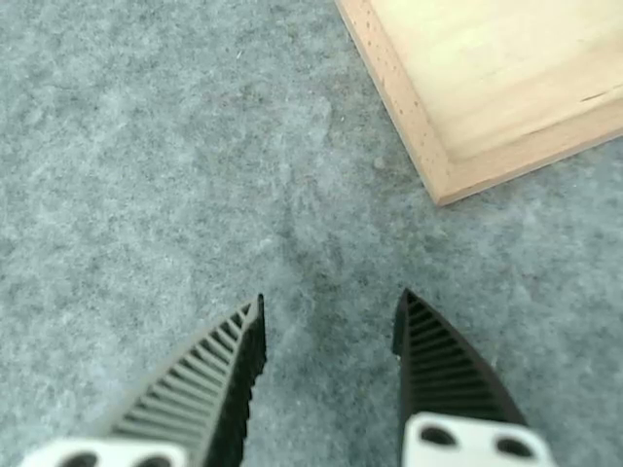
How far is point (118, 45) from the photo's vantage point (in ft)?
0.620

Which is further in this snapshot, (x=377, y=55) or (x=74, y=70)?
(x=74, y=70)

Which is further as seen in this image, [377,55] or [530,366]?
[377,55]

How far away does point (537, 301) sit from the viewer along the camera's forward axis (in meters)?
0.142

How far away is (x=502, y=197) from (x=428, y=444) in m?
0.101

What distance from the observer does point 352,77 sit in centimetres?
17.0

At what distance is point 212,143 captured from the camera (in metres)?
0.172

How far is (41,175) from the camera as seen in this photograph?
0.177 metres

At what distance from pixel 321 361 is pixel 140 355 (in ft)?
0.212

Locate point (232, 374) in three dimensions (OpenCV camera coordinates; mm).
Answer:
(-17, 30, 94)

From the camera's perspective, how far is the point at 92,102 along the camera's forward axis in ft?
0.600

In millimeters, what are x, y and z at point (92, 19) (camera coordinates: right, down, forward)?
(-96, -94, 194)

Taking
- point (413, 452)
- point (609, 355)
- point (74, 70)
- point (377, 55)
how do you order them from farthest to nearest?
point (74, 70) → point (377, 55) → point (609, 355) → point (413, 452)

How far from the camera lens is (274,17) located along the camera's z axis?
0.597 feet

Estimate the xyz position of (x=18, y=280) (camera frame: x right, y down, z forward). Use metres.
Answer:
(-0.112, 0.018, 0.169)

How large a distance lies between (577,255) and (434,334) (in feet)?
0.232

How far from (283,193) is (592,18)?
0.423 ft

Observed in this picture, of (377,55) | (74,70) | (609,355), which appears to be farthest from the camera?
(74,70)

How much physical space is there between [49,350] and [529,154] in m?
0.183

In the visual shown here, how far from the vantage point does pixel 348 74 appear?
0.561 ft

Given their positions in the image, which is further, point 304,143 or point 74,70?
point 74,70

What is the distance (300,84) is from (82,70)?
0.311ft

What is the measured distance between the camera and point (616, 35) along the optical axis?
0.513 ft
